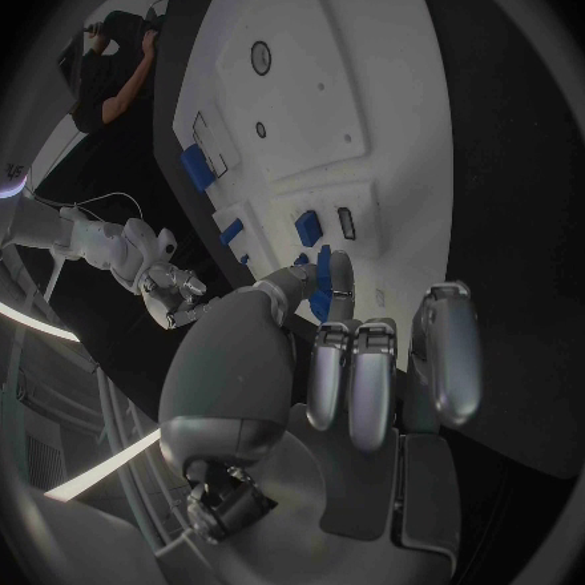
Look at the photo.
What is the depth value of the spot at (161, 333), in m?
1.092 m.
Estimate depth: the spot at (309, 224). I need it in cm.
14.7 cm.
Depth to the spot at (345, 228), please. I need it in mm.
135 mm.
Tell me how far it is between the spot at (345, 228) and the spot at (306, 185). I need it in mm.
47 mm.
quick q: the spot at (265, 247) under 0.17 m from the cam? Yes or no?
No.
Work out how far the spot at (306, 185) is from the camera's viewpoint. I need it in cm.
14.7 cm.
